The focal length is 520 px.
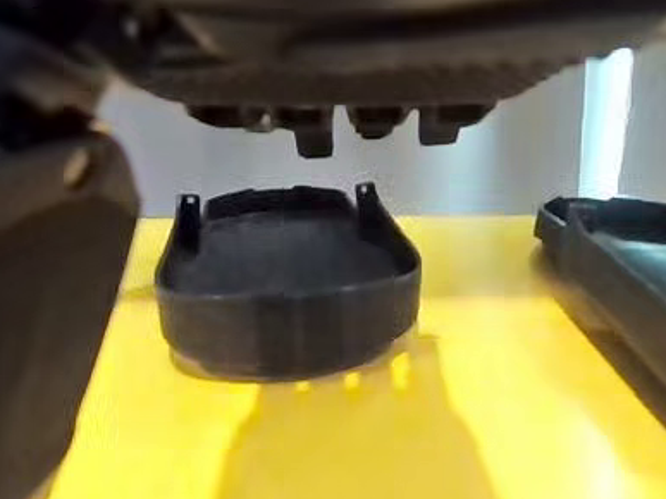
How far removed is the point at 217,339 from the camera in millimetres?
217

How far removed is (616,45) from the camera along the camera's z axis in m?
0.06

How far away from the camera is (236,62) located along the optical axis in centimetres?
6.2

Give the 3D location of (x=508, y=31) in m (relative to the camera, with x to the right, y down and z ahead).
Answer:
(0.019, -0.024, 0.057)

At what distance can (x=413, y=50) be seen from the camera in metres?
0.06

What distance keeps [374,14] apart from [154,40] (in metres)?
0.03

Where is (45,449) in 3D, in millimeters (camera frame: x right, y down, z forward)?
(-38, 27, 69)

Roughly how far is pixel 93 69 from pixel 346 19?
29mm

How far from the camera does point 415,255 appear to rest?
0.777ft

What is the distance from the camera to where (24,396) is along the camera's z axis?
6.2cm

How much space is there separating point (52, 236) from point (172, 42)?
2.6cm

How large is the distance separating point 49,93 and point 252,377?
0.17 meters

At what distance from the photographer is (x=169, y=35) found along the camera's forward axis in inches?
2.23

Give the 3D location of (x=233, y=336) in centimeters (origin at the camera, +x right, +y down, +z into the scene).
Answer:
(-4.1, 3.6, 21.4)

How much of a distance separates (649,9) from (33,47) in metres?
0.07

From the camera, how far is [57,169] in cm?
5.4

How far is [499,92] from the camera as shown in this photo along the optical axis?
3.28 inches
